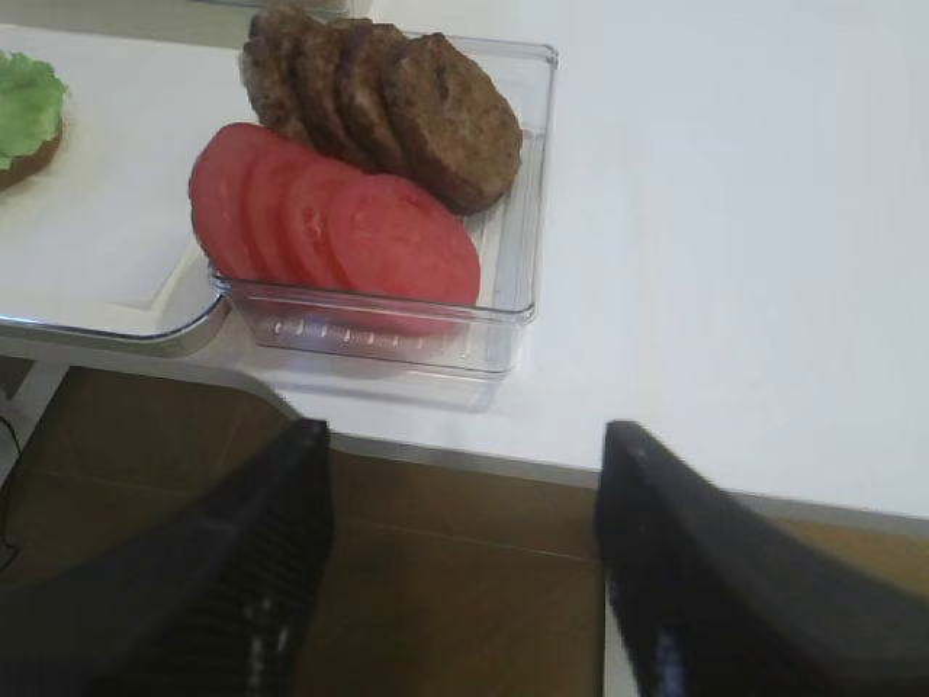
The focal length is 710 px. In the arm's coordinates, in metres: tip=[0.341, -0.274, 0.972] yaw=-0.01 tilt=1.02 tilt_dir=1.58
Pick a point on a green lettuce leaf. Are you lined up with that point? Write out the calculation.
Green lettuce leaf: at (34, 90)
Going straight down, the gripper lands at: (475, 665)
Offset right in the image ≈ -0.239 m
Offset up in the image ≈ 0.281 m
Image right, in the arm's axes = (cos(yaw), sin(yaw)) = (cos(-0.01), sin(-0.01)) = (1.000, -0.010)
Image up, in the arm's axes = (-sin(yaw), cos(yaw)) = (0.010, 1.000)
Move = offset right × image right + offset up × image up = -0.239 × (1.000, -0.010) + 0.281 × (0.010, 1.000) = (-0.236, 0.283) m
Goal = tip + move = (0.341, -0.274) + (-0.236, 0.283) = (0.105, 0.009) m
Distance to move = √((-0.236)² + 0.283²) = 0.368 m
Lined up (within 0.02 m)? 0.368 ≥ 0.02, so no
